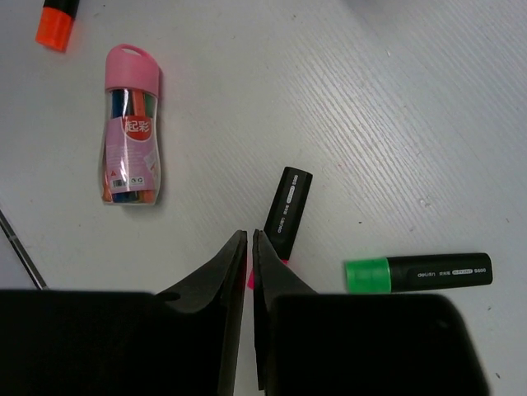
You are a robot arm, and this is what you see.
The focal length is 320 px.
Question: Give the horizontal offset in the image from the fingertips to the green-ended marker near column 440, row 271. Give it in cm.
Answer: 13.7 cm right or so.

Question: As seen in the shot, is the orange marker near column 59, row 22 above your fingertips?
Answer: Yes.

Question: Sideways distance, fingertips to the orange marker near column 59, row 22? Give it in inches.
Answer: About 7.3 in left.

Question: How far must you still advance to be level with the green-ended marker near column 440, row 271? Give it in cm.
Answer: Roughly 3.0 cm.

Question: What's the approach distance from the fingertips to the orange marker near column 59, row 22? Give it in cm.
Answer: 23.4 cm forward.

